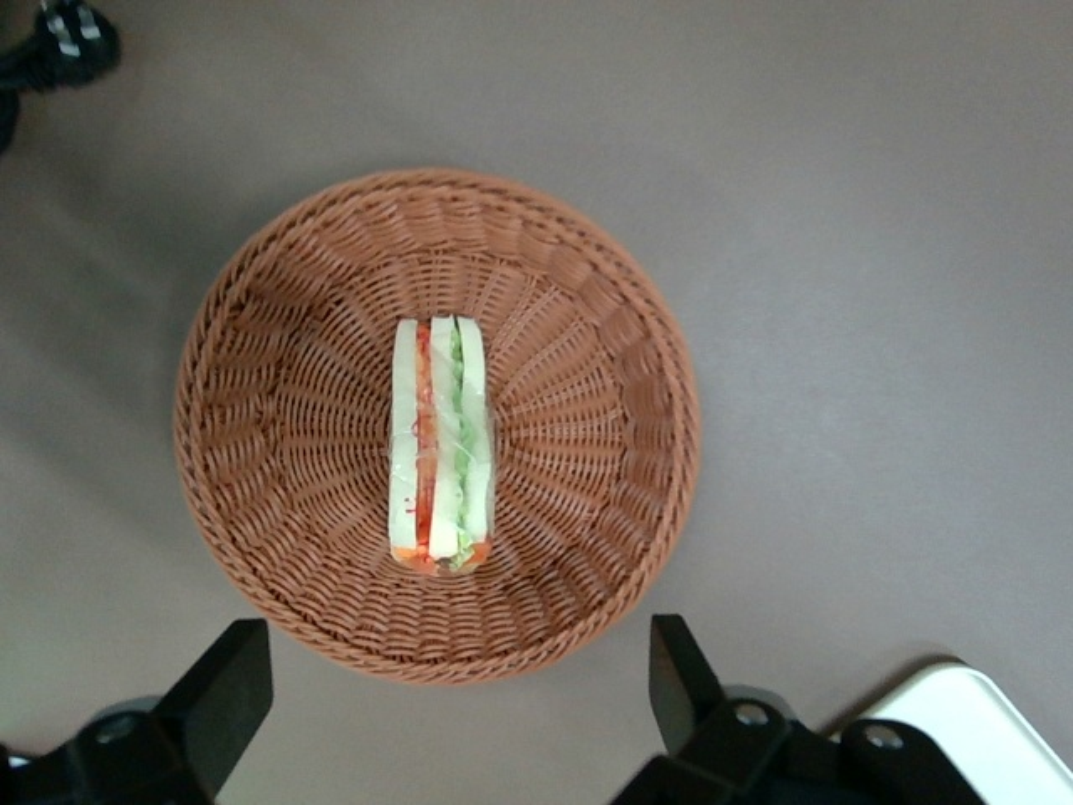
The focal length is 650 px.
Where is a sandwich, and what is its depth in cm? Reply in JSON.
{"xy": [438, 445], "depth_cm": 31.9}
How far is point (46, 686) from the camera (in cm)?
45.2
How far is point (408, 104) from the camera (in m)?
0.38
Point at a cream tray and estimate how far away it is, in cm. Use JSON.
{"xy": [991, 723], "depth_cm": 45.0}
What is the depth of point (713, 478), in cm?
41.9
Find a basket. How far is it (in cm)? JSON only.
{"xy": [253, 502], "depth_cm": 39.1}
